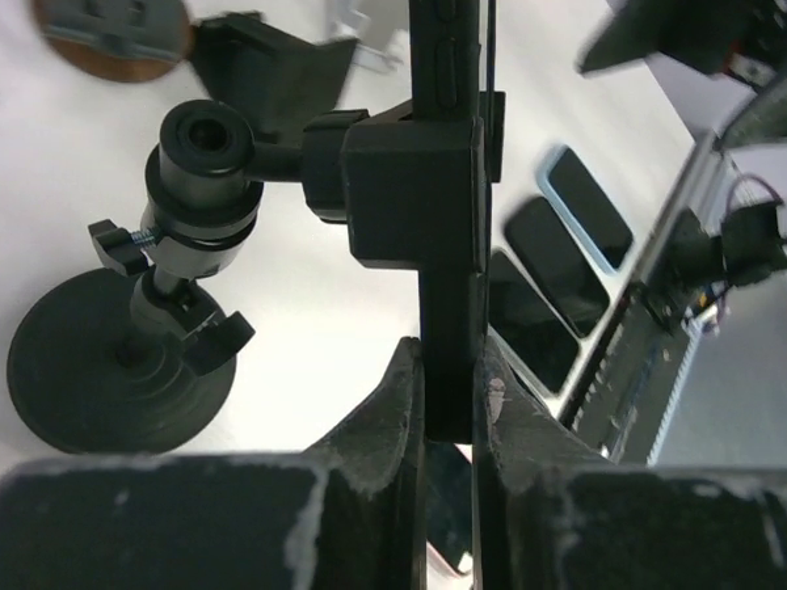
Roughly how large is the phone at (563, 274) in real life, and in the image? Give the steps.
Physical size ≈ 15.0 cm
Edge pixels: (519, 208), (596, 324)
Size in the image = √((596 - 519)² + (324 - 208)²) = 139 px
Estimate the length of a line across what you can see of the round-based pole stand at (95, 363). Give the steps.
Physical size ≈ 11.0 cm
Edge pixels: (30, 309), (186, 440)
Size in the image = √((186 - 30)² + (440 - 309)²) = 204 px
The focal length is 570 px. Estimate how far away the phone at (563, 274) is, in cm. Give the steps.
Depth = focal length · physical size / size in the image = 570 · 15.0 / 139 = 61.5 cm
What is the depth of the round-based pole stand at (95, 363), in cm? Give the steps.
Depth = focal length · physical size / size in the image = 570 · 11.0 / 204 = 30.7 cm
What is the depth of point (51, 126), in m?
0.344
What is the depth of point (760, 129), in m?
0.260
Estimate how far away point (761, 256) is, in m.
0.622
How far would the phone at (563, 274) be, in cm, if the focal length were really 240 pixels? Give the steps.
Depth = focal length · physical size / size in the image = 240 · 15.0 / 139 = 25.9 cm
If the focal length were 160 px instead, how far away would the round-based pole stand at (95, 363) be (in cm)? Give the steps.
Depth = focal length · physical size / size in the image = 160 · 11.0 / 204 = 8.6 cm
